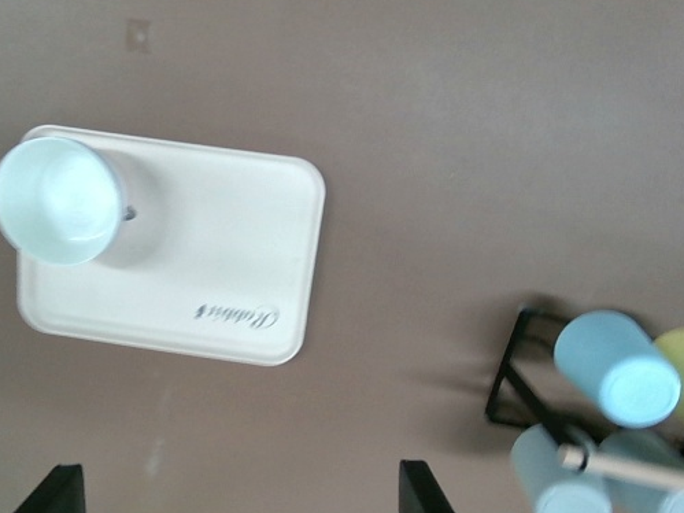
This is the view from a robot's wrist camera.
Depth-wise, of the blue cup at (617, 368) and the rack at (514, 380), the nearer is the blue cup.
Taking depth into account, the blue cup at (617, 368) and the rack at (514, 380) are 13.1 cm apart.
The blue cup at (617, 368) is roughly 6.9 cm across.
